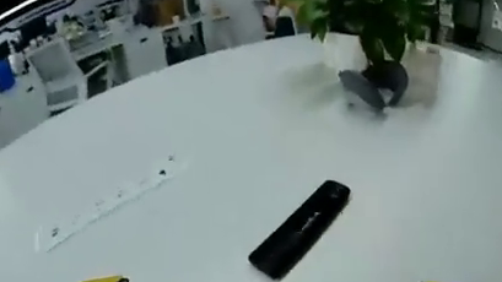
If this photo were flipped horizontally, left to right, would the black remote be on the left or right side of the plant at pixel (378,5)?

right

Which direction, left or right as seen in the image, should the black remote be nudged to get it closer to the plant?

right

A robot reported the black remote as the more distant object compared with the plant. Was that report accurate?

no

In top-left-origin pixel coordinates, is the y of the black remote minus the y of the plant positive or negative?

positive

